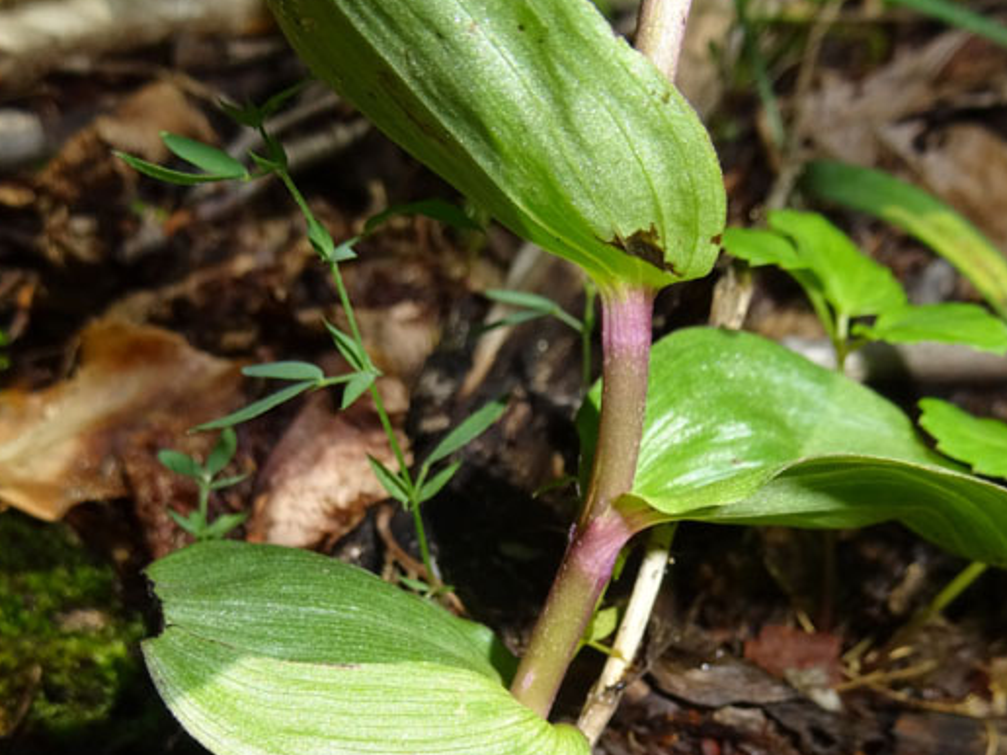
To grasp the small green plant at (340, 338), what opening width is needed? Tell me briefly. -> About 0.046 m across.
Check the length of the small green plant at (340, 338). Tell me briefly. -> It's 0.065 m long.
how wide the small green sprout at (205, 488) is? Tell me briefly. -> Around 0.013 m across.
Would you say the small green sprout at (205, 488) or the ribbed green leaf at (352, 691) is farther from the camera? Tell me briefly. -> The small green sprout, by depth.
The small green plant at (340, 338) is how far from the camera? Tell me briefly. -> Looks like 0.170 m.
